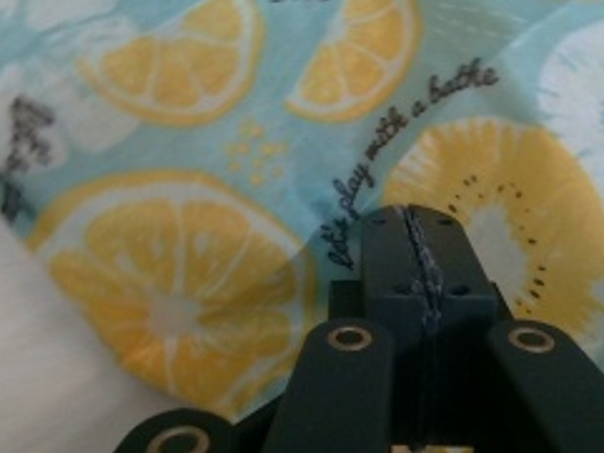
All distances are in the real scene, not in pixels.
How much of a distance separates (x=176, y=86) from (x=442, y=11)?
0.053 m

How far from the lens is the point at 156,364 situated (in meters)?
0.089

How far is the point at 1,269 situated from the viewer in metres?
0.110

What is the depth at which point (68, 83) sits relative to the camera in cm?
9.4

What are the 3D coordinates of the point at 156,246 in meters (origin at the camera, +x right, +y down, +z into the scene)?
(-0.023, 0.003, 0.092)

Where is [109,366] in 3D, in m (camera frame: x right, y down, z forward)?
(-0.032, 0.024, 0.096)

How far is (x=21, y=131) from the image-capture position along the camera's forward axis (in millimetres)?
92

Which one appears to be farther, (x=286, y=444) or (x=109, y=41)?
(x=109, y=41)

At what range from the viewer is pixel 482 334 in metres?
0.077

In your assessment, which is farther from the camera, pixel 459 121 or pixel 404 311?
pixel 459 121

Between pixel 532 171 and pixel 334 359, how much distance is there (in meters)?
0.056

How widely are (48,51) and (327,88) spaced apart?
0.047 metres

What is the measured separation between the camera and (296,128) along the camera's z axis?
0.098 m

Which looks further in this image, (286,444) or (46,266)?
(46,266)

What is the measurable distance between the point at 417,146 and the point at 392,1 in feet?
0.096

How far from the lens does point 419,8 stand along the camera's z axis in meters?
0.104

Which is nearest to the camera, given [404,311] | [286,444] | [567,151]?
[286,444]

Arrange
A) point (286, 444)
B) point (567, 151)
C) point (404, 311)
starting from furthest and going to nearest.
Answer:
point (567, 151) > point (404, 311) > point (286, 444)

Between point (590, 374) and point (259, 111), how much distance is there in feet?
0.219

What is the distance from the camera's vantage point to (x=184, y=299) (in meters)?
0.093

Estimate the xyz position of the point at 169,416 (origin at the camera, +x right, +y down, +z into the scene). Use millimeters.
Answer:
(-15, 21, 63)

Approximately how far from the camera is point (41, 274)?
9.9 cm

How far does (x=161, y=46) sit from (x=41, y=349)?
0.060 metres
